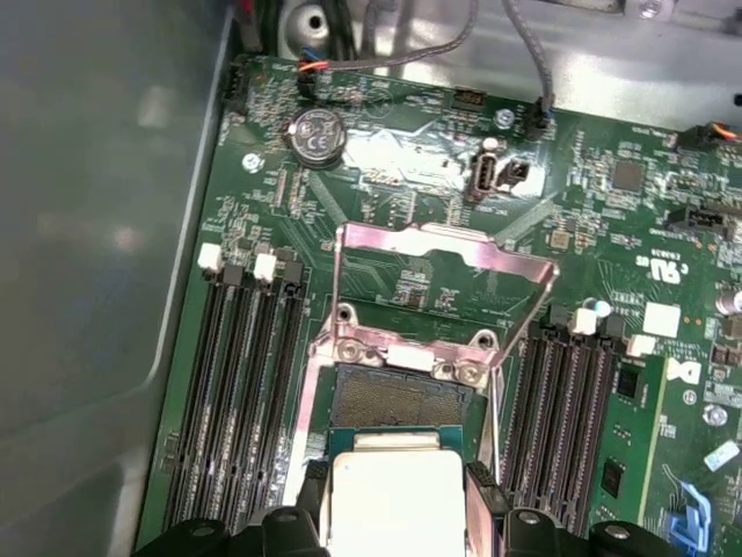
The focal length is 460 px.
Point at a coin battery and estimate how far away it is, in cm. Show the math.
Location: (318, 135)
Edge pixels: (305, 110), (331, 163)
Size in the image = sqrt((331 - 305)^2 + (163 - 110)^2) = 59 px
Physical size ≈ 2.3 cm
Depth = focal length * physical size / size in the image = 460 * 2.3 / 59 = 17.9 cm
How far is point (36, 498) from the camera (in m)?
0.120
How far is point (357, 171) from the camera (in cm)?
18.1
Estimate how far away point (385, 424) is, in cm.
17.6
